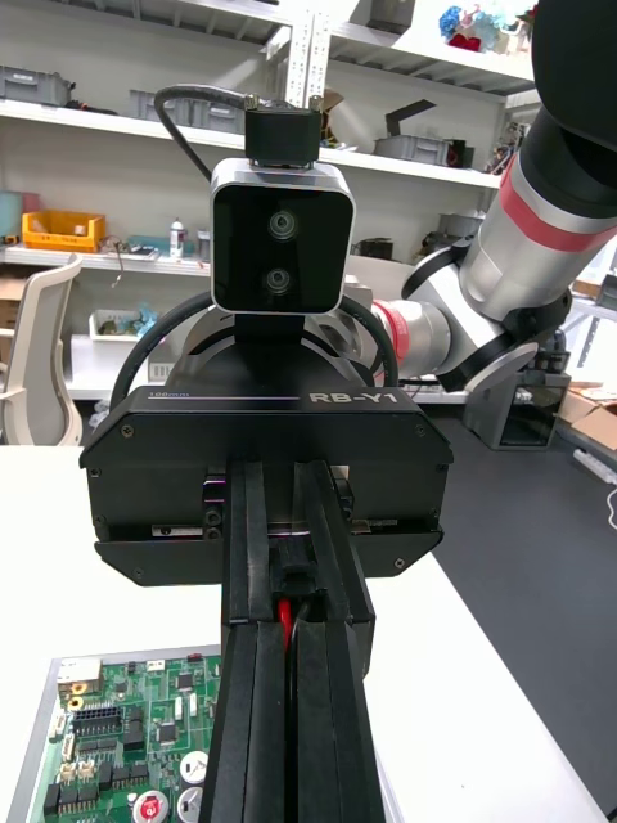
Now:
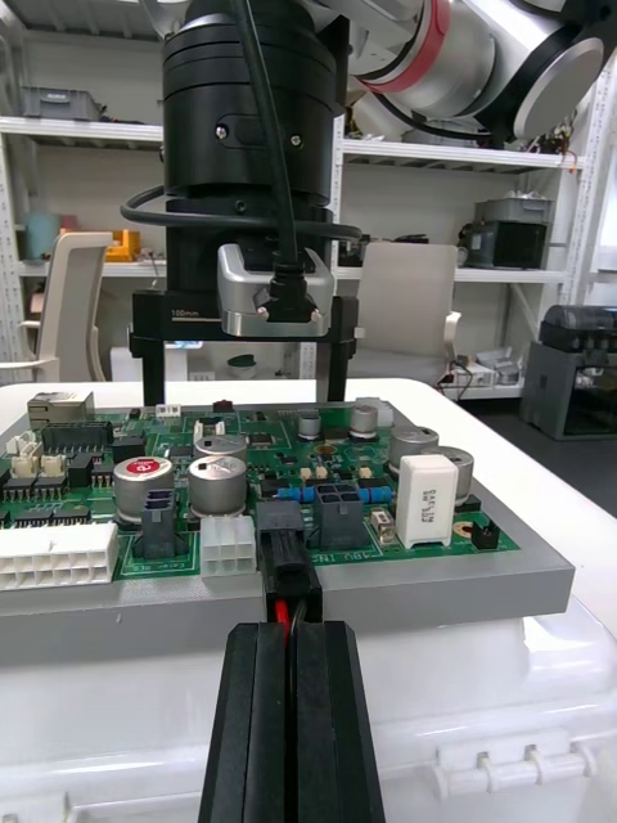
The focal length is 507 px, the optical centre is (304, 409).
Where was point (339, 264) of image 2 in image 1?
hidden
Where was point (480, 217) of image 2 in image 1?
[443, 229]
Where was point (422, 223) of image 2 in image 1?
[388, 227]
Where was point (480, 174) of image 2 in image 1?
[448, 185]
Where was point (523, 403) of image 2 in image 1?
[467, 410]
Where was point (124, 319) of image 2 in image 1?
[85, 302]
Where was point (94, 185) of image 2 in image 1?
[59, 164]
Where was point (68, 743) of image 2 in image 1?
out of view
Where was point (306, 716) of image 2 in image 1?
on the gripper
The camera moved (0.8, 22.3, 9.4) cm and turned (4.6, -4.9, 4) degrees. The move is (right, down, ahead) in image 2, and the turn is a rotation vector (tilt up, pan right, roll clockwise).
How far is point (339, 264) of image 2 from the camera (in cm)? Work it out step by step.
Same point in image 1: hidden, so can't triangulate
Depth by eye ≈ 264.7 cm
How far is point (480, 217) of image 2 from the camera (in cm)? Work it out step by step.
Same point in image 1: (443, 229)
Lens distortion: small
Corrected for the turn = (443, 229) rotated by (-4.6, 4.9, -4) degrees = (475, 259)
Disparity in y = 259 - 217 = 42 px
Pixels from centre = 259 - 409 = -150 px
Depth = (focal length * move down - pixels from centre * move ahead) / disparity = (507 * 22.3 - (-150) * 9.4) / 42 = (11306.1 - (-1410)) / 42 = 12716.1 / 42 = 302.8 cm
